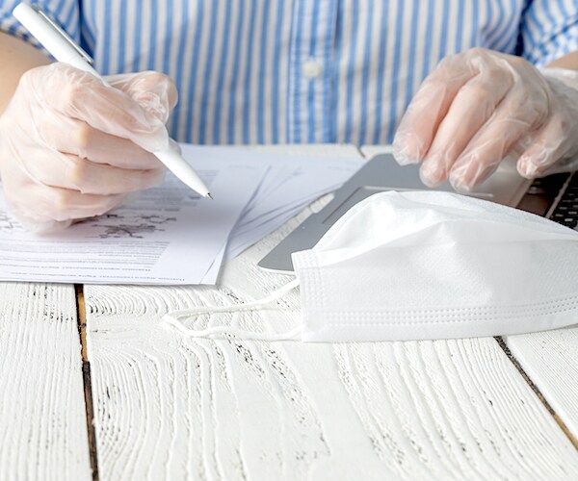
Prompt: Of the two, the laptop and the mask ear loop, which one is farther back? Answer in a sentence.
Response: The laptop is the more distant one.

